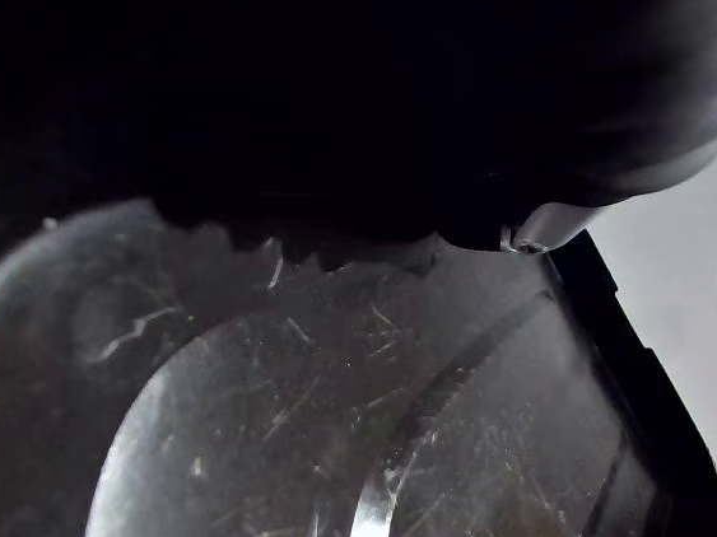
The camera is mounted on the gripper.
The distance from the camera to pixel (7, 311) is 7.6 centimeters.
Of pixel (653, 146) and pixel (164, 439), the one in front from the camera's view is pixel (653, 146).
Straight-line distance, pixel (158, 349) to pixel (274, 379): 2.6 centimeters.
